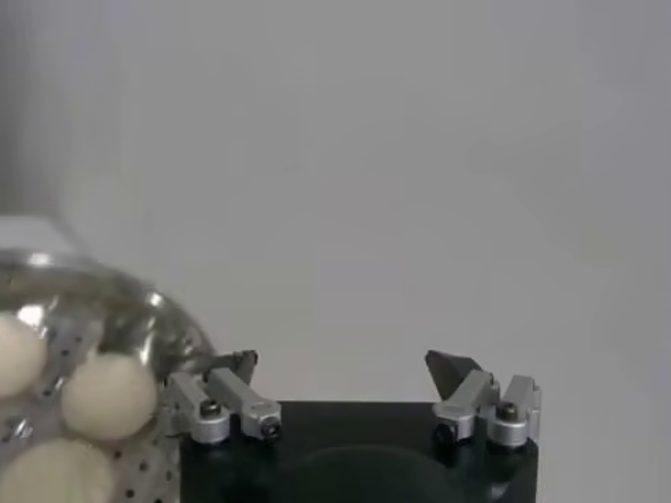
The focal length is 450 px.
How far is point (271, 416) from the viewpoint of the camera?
5.65 inches

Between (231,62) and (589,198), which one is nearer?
(589,198)

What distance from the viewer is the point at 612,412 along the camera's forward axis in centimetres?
35.2

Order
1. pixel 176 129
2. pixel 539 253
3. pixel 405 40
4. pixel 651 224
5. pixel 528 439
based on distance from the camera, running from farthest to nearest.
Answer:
pixel 176 129
pixel 405 40
pixel 539 253
pixel 651 224
pixel 528 439

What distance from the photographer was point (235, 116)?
22.33 inches

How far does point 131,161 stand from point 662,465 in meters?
0.727

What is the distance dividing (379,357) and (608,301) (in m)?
0.221

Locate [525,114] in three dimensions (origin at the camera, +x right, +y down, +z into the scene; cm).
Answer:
(15.1, -10.9, 36.6)

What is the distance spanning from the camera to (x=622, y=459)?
0.353 m

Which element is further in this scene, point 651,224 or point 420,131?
point 420,131

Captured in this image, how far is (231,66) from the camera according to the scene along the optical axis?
1.830ft

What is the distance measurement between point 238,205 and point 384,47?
26.6 cm

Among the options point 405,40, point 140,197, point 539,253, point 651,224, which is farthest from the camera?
point 140,197

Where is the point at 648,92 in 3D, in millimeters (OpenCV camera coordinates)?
(212, -108, 313)

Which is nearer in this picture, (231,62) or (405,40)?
(405,40)

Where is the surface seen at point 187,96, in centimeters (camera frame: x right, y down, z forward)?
(-19.9, -20.8, 60.4)

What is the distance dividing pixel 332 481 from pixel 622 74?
337 mm

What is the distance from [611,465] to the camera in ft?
1.174

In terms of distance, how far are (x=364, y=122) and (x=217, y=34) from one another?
0.797 ft

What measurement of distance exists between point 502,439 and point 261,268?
0.449 m

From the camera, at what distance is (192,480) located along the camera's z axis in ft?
0.418

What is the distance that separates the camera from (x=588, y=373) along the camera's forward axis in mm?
360

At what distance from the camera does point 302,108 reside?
20.08 inches
